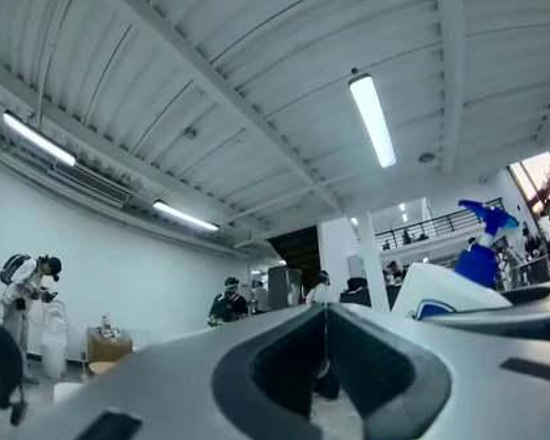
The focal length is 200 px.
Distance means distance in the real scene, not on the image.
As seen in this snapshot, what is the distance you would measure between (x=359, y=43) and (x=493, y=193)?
795.3 cm

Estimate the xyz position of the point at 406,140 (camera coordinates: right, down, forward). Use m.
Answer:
(1.614, -1.014, 1.960)

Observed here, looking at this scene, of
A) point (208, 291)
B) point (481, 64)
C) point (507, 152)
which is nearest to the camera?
point (481, 64)

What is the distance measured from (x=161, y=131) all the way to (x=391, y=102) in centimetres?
252.5

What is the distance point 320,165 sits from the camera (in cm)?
254.0

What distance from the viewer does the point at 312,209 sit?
360.6cm

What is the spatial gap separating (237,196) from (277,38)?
8.046ft

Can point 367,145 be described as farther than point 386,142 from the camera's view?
Yes

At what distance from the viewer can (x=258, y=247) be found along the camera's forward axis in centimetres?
512.1

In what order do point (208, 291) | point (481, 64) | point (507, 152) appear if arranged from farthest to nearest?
point (208, 291), point (507, 152), point (481, 64)

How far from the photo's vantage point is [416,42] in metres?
0.95

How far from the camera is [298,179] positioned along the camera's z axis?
285.5 centimetres

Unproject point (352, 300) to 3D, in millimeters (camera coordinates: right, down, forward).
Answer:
(1196, 1351, 2906)

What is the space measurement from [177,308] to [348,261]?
3.88 m

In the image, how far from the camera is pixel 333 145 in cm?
219.2

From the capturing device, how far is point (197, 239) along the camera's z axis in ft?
14.10

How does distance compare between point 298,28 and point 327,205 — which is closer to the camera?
point 298,28

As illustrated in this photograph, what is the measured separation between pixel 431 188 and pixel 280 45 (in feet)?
9.52

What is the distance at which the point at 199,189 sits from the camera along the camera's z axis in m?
3.17

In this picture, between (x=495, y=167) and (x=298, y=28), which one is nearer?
(x=298, y=28)

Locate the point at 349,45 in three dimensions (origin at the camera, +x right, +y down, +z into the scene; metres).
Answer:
(0.503, -1.389, 1.127)

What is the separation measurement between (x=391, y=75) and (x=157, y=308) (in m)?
5.00

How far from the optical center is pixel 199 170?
271.8 cm
